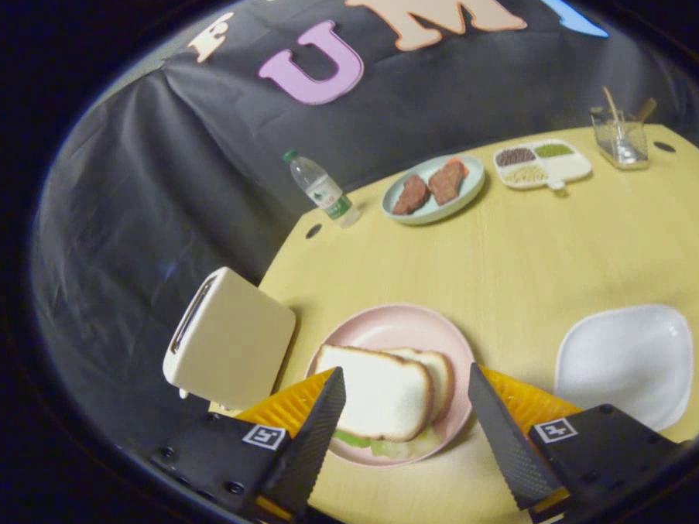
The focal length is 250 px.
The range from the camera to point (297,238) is 28.5 in.
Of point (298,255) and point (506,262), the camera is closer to point (506,262).
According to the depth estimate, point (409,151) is 25.9 in from the camera.
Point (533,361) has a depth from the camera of 6.5 in.
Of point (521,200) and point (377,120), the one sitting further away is point (377,120).
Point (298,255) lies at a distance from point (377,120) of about 18.6 in.
